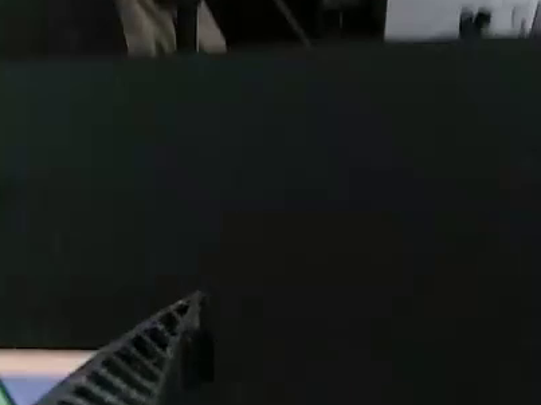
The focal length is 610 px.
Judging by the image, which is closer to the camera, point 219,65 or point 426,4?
point 219,65

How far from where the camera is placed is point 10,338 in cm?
25.6

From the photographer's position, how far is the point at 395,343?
0.237 metres

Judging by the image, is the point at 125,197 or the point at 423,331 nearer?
the point at 423,331

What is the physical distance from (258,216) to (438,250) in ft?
0.277

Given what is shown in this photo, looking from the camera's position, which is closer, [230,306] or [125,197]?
[230,306]

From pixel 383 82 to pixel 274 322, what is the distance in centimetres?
18.8

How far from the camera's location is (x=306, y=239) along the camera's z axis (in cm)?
27.9

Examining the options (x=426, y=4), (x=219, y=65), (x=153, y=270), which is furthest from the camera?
(x=426, y=4)

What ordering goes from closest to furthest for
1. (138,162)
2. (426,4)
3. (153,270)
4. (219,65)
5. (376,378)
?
(376,378) → (153,270) → (138,162) → (219,65) → (426,4)

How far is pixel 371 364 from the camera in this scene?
22.9cm

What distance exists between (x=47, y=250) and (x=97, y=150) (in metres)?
0.078

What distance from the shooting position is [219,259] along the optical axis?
276mm

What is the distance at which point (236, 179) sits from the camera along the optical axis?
0.319 m

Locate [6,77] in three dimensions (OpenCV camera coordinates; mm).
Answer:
(-183, -87, 419)

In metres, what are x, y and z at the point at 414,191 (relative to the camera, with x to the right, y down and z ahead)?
(0.070, -0.006, 0.300)

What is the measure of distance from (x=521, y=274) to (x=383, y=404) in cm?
8.7

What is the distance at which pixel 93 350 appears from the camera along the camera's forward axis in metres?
0.248

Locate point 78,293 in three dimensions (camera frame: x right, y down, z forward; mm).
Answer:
(-86, 40, 270)

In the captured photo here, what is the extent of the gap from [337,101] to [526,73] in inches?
4.48

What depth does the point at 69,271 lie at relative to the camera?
28.0cm

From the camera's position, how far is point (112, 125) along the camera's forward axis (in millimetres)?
366

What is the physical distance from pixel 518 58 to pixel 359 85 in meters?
0.100
